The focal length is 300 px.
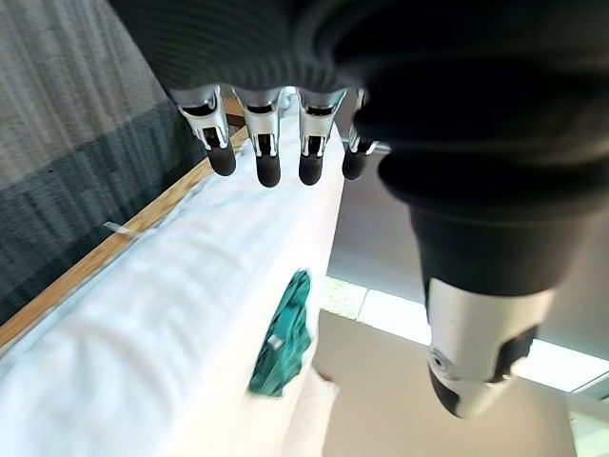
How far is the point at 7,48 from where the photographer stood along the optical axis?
0.536 meters

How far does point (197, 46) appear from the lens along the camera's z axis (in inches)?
2.63

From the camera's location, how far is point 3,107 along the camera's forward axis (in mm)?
564

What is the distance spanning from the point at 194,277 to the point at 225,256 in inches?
2.51

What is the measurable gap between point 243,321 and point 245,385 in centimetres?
18.0

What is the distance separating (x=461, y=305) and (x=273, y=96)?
0.098 m

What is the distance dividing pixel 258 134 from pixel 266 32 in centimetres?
9.1

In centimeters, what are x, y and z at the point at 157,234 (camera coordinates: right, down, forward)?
(-25.0, -1.7, 48.9)

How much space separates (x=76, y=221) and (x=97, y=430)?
26.18 inches

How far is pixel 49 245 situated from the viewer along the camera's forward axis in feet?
2.421

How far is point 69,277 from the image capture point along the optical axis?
0.436 meters

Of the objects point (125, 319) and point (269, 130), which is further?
point (125, 319)

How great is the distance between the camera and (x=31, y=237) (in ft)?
2.285

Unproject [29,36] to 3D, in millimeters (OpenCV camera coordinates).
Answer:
(-543, -403, 564)

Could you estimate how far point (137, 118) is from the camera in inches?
34.09

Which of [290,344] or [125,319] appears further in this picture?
[290,344]

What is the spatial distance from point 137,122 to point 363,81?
1.009 m

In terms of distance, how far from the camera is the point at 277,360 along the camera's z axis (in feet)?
1.835

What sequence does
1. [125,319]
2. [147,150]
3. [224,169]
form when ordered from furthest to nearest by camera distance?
1. [147,150]
2. [125,319]
3. [224,169]

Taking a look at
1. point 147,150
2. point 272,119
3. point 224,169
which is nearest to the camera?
point 272,119

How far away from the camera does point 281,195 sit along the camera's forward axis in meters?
0.650

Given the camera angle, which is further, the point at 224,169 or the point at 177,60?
the point at 224,169

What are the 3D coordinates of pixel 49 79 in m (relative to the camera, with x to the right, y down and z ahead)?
(-0.549, -0.349, 0.623)
